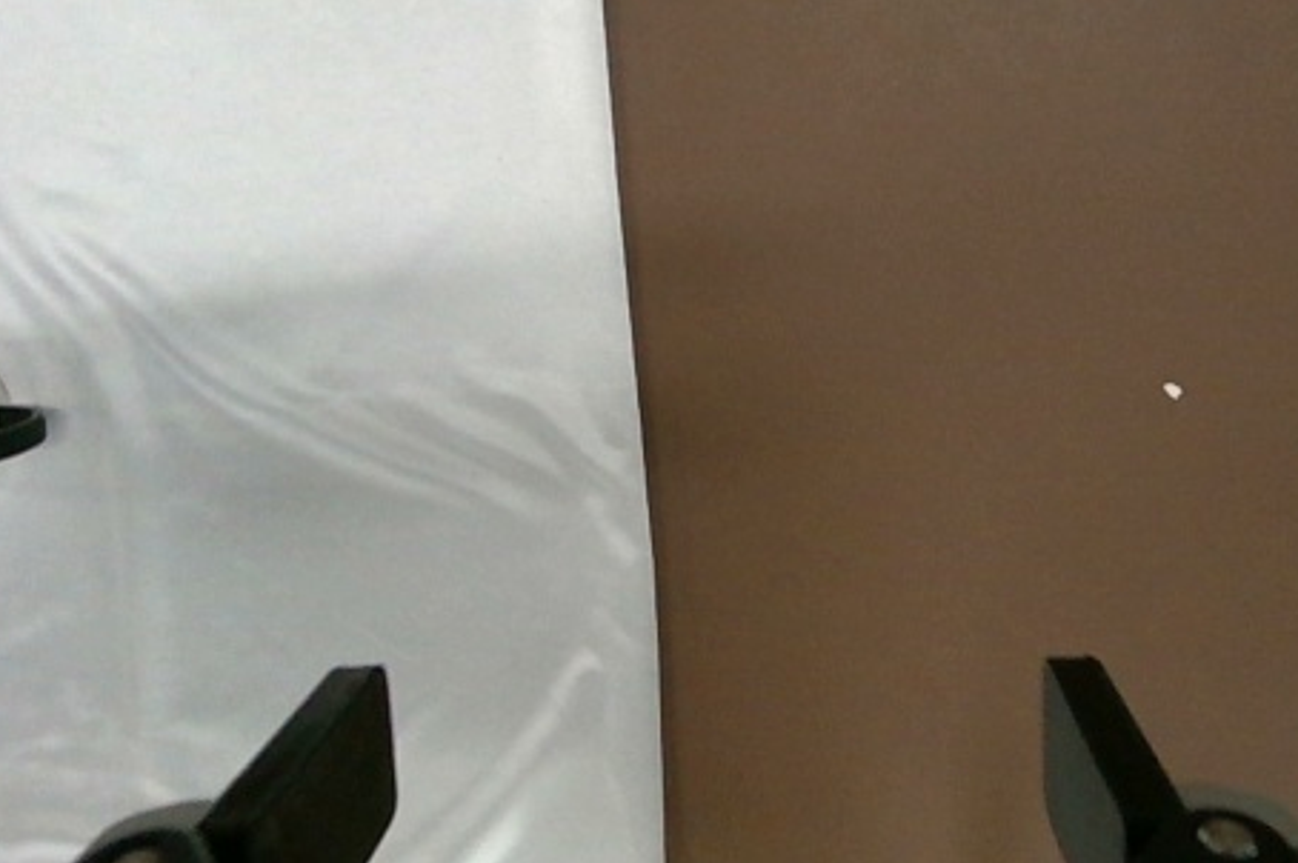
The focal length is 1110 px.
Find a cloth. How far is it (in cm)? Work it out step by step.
Position in the image: (244, 144)
Edge pixels: (1, 374), (630, 360)
Size in pixels = √((630 - 1)² + (374 - 360)²) = 629 px
Actual size ≈ 35.5 cm
Depth = focal length × actual size / size in pixels = 1110 × 35.5 / 629 = 62.6 cm
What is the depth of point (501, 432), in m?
0.62
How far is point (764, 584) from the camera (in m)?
0.64
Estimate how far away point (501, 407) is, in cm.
61.8
